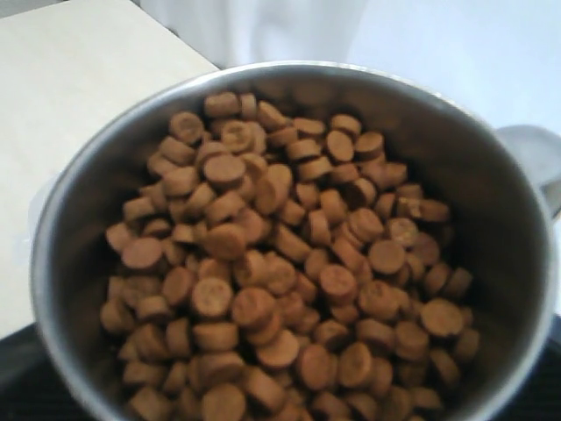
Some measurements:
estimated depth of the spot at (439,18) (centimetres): 32.9
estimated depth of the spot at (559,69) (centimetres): 29.5
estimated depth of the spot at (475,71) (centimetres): 33.3
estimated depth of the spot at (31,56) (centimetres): 53.9
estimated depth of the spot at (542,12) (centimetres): 28.4
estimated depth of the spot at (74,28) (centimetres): 59.7
